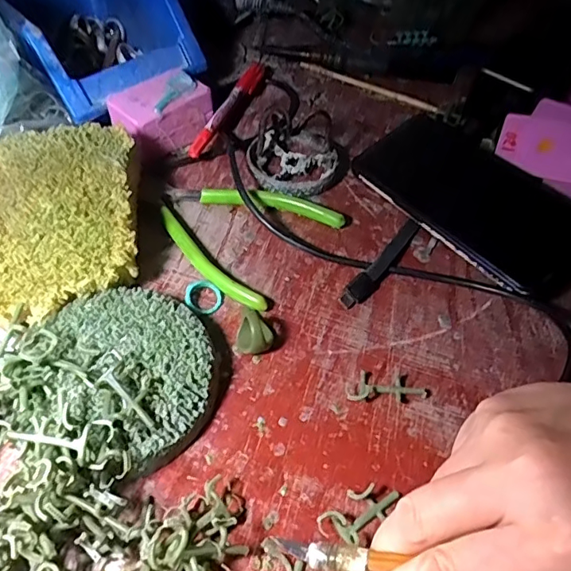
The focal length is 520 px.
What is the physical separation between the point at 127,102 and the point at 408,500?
1.066 ft

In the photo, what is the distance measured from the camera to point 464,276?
1.109 ft

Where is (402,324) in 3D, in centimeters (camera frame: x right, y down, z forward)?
(7.0, 2.4, 31.3)

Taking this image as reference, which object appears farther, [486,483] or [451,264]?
[451,264]

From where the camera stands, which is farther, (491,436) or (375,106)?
(375,106)

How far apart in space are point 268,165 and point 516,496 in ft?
0.972

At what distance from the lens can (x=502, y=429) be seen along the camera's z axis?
0.194 metres

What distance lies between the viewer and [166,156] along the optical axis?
0.398m

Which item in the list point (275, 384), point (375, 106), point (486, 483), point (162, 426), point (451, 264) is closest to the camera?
point (486, 483)

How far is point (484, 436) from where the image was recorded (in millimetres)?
198

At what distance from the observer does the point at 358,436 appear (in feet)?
0.883

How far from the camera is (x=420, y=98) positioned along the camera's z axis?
1.482 ft

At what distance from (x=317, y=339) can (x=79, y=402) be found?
0.434 feet

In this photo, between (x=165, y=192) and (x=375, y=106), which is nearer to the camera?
(x=165, y=192)

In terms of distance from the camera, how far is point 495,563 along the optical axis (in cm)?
16.8

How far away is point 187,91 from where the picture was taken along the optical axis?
0.390 m

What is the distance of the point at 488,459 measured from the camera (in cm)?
18.7

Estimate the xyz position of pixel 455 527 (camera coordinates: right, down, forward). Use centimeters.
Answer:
(6.0, 8.6, 18.5)

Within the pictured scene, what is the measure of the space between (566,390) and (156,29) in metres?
0.413

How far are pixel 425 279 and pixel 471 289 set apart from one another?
29 millimetres

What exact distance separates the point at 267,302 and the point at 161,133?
0.533 ft

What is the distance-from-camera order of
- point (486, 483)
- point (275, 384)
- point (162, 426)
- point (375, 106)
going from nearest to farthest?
1. point (486, 483)
2. point (162, 426)
3. point (275, 384)
4. point (375, 106)

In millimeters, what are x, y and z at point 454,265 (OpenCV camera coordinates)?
(111, -13, 342)
